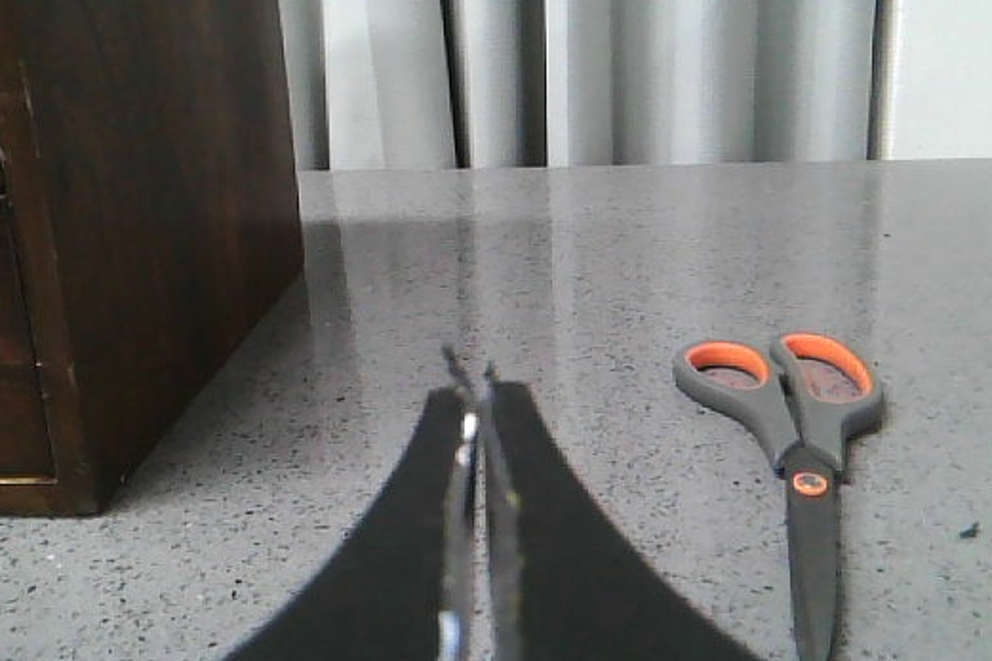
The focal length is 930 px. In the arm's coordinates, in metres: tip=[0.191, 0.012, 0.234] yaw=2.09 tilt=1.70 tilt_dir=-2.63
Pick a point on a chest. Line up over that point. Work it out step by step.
Chest: at (149, 181)
Spot straight below the gripper: below the image
Error right in the image ≈ -0.122 m
Error up in the image ≈ 0.240 m
Image right, in the arm's axes = (cos(yaw), sin(yaw)) = (cos(2.09), sin(2.09)) = (-0.496, 0.868)
Image up, in the arm's axes = (-sin(yaw), cos(yaw)) = (-0.868, -0.496)
Move = error right × image right + error up × image up = -0.122 × (-0.496, 0.868) + 0.240 × (-0.868, -0.496) = (-0.148, -0.225) m
New position = tip + move = (0.191, 0.012) + (-0.148, -0.225) = (0.043, -0.213) m
Length of the move = √((-0.148)² + (-0.225)²) = 0.269 m
Lined up before the move (within 0.02 m)? 0.269 ≥ 0.02, so no
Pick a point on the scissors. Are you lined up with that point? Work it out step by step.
Scissors: at (800, 431)
Spot straight below the gripper: below the image
Error right in the image ≈ 0.110 m
Error up in the image ≈ 0.201 m
Image right, in the arm's axes = (cos(yaw), sin(yaw)) = (cos(2.09), sin(2.09)) = (-0.496, 0.868)
Image up, in the arm's axes = (-sin(yaw), cos(yaw)) = (-0.868, -0.496)
Move = error right × image right + error up × image up = 0.110 × (-0.496, 0.868) + 0.201 × (-0.868, -0.496) = (-0.229, -0.004) m
New position = tip + move = (0.191, 0.012) + (-0.229, -0.004) = (-0.038, 0.008) m
Length of the move = √((-0.229)² + (-0.004)²) = 0.229 m
Lined up (within 0.02 m)? 0.229 ≥ 0.02, so no
